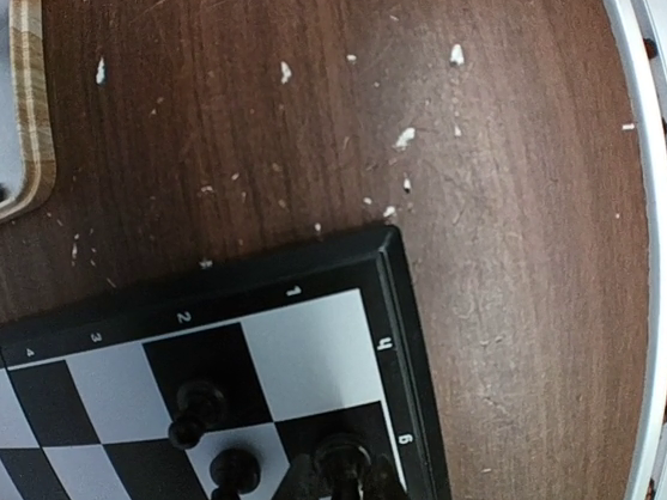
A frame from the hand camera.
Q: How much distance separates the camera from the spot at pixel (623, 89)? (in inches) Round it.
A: Approximately 4 in
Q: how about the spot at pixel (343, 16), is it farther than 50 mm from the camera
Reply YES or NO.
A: YES
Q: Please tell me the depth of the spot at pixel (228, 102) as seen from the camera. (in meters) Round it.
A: Approximately 0.11 m
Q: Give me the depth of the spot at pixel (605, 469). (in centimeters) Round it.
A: Approximately 13 cm
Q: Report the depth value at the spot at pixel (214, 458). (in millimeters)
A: Approximately 109 mm
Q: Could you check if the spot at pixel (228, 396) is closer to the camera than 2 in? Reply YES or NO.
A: NO
